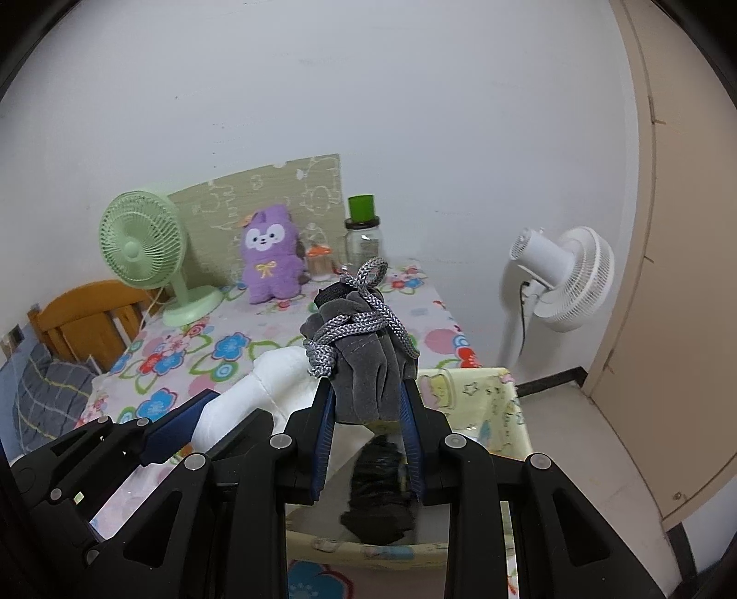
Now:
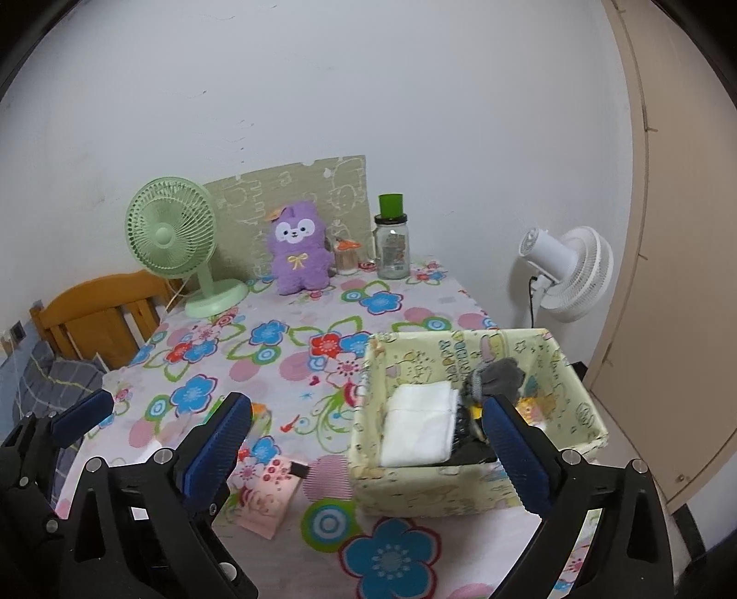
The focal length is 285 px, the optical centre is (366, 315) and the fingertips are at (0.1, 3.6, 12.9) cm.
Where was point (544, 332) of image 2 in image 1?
[502, 373]
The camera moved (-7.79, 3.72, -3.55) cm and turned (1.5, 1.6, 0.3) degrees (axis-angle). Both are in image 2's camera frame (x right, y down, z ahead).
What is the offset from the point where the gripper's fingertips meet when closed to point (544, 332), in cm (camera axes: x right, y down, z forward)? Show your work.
Match in image 1: (502, 373)
Lens distortion: too large to triangulate
Estimated depth ≈ 26.2 cm
Right of the camera ≈ 19.1 cm
Down from the camera ≈ 1.8 cm
From the fingertips = (right, down, depth) − fingertips = (19.1, 1.8, 26.2) − (0.1, 3.6, 12.9) = (19.0, -1.8, 13.3) cm
Between the fingers? no
